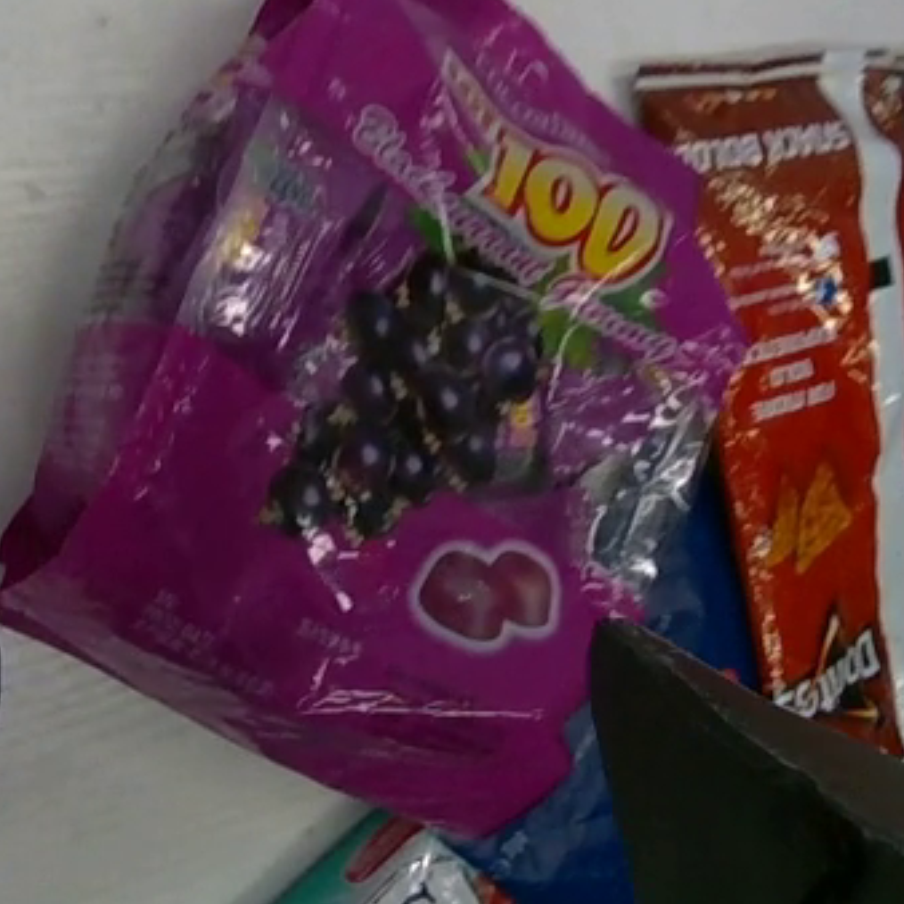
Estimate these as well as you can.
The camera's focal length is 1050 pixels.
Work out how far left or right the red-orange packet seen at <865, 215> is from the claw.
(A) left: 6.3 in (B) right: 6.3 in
(B)
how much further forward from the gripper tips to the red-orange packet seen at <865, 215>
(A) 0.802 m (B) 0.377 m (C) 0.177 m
(C)
